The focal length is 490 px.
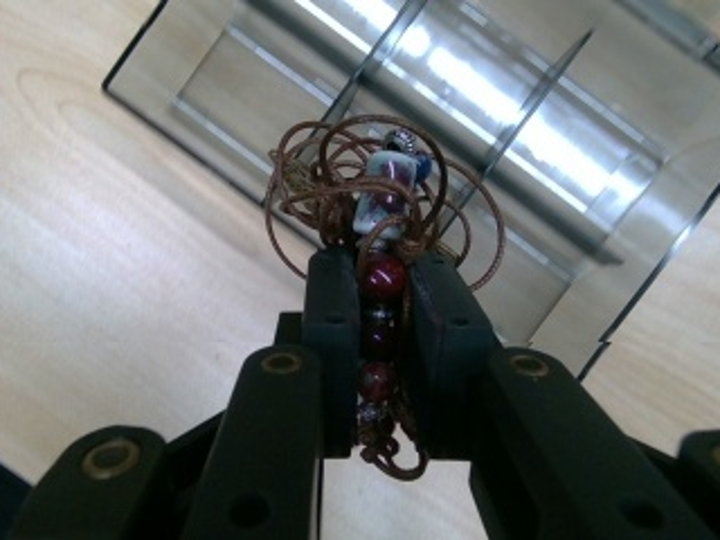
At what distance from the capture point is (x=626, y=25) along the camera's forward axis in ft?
0.663

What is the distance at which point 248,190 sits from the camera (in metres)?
0.202

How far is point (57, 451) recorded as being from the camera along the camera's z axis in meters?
0.205

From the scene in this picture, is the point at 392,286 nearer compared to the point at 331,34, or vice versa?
the point at 392,286

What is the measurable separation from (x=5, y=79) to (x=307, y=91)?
0.128 metres

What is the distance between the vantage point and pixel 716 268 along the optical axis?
20.9 centimetres

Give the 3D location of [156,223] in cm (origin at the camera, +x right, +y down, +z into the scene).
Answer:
(-8.6, -1.9, 20.2)

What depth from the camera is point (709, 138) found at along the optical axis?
0.674ft

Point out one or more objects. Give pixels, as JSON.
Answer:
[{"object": "beaded cord", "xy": [383, 214]}]

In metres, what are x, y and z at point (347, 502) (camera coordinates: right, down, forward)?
(-0.006, 0.100, 0.210)

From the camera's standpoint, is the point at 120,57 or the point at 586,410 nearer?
the point at 586,410

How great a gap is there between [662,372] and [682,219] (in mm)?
64

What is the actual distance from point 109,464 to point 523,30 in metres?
0.211

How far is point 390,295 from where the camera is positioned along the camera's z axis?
9.2cm

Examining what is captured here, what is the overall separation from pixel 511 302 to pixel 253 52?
149 millimetres

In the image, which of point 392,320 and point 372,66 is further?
point 372,66

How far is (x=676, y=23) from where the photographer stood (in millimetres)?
161

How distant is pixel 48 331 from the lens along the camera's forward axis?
7.99 inches
